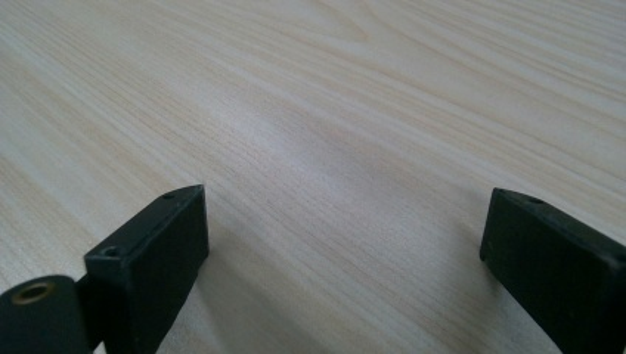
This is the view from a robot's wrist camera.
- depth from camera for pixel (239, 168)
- From the lens, pixel (239, 168) is about 11.5 centimetres away.
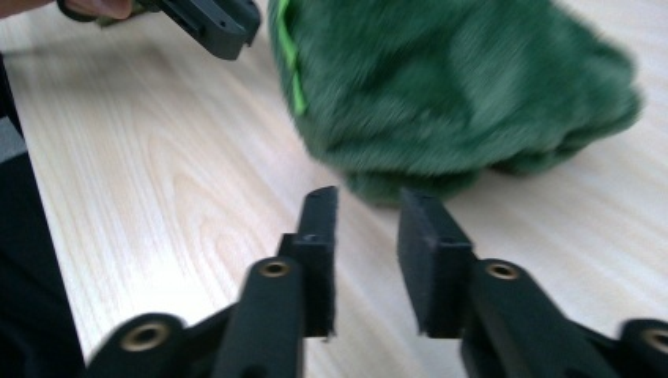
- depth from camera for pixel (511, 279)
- From the lens, pixel (511, 279) is about 6.5 centimetres away.
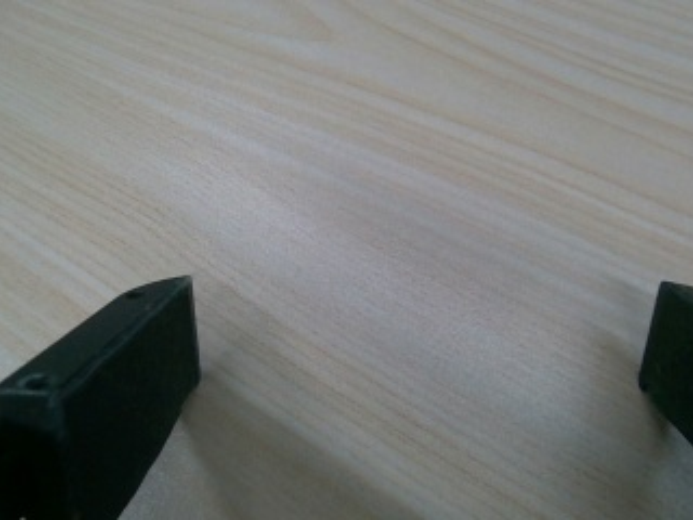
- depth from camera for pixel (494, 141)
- From the lens, pixel (494, 141) is about 12.5 centimetres away.
